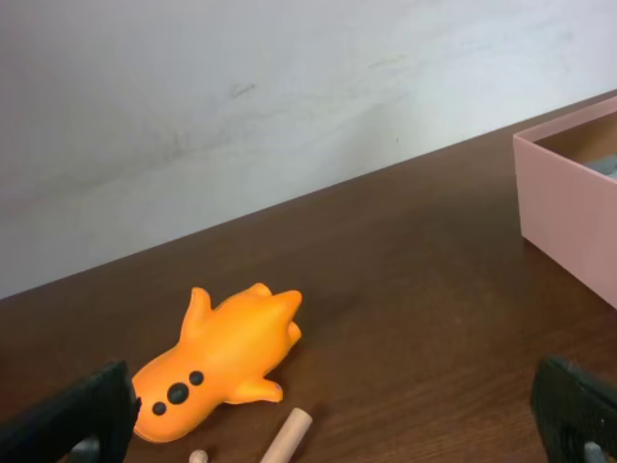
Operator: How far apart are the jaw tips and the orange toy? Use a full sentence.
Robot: Measured at the fingertips, my distance to the orange toy is 23.1cm.
